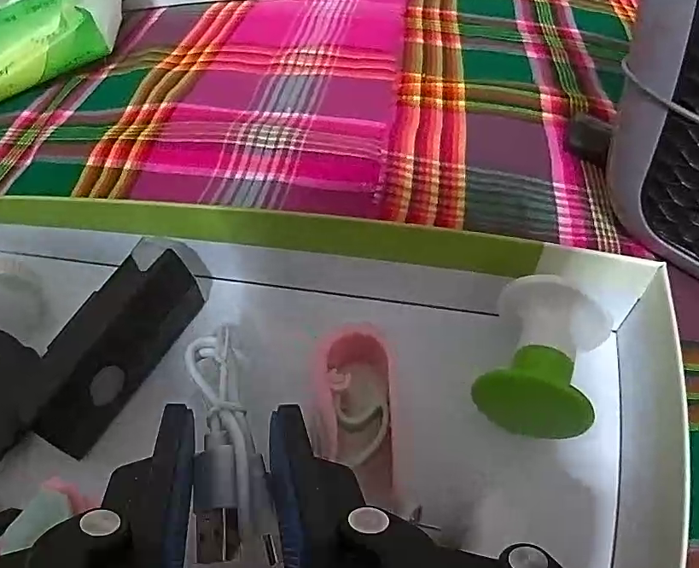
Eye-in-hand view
distant one of the point at (339, 126), the point at (170, 369) = point at (339, 126)
distance camera to the point at (173, 248) (meters) = 0.14
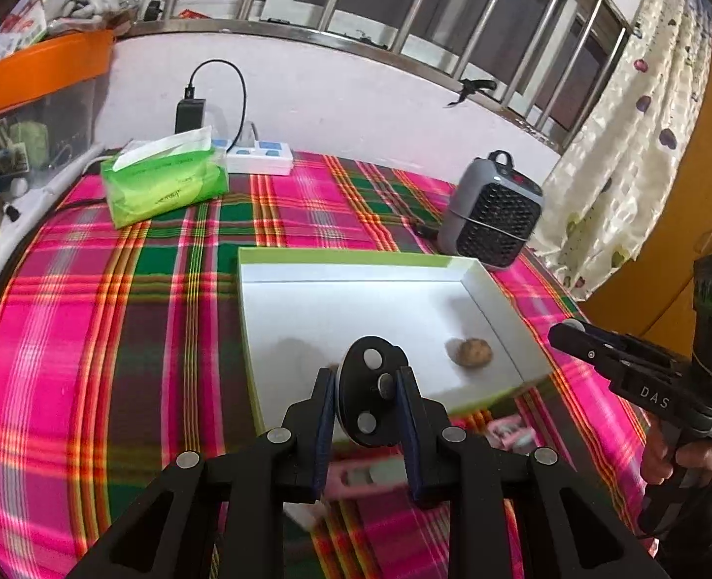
distant one of the point at (387, 144), the point at (280, 105) = point at (387, 144)
distance camera to the point at (142, 247) (meters) = 0.22
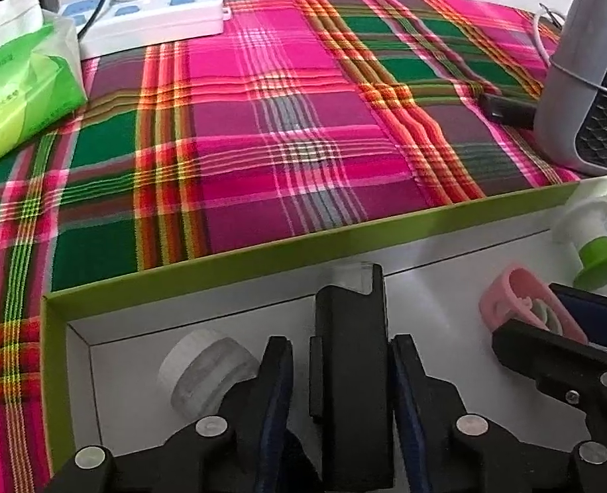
distant one of the point at (575, 6), the point at (433, 67) = point at (433, 67)
distance camera to the point at (576, 306) (meters) = 0.13
